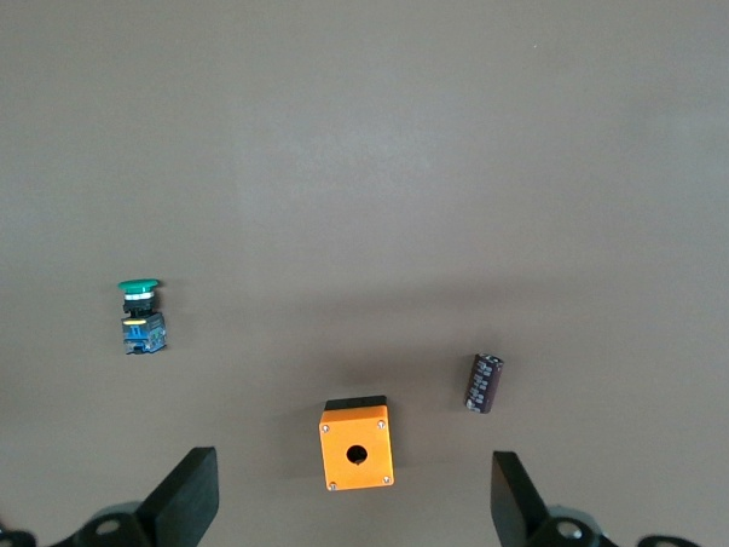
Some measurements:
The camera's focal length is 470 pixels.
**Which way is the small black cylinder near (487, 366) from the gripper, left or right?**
Right.

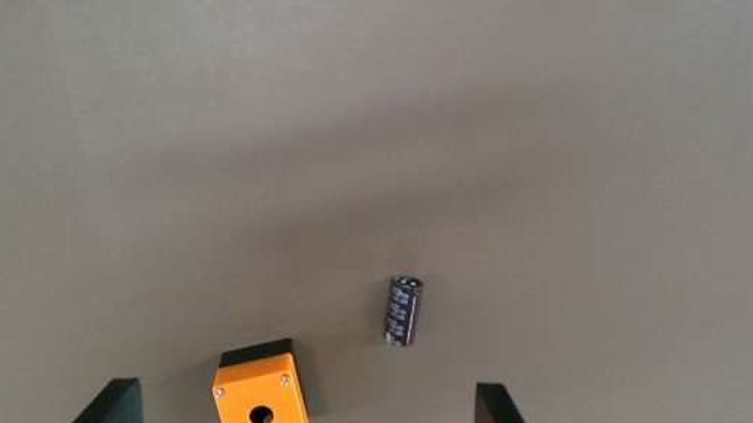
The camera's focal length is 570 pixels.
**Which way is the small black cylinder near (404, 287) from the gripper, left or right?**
Right.

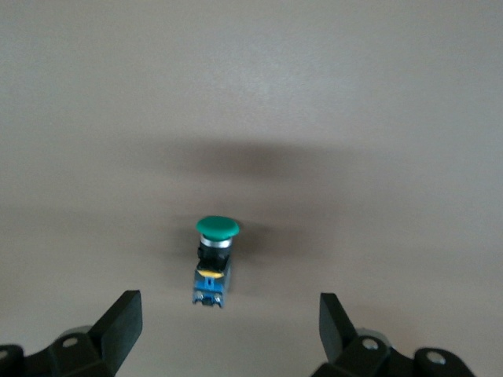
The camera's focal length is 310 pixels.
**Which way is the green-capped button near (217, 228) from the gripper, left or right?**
Left.

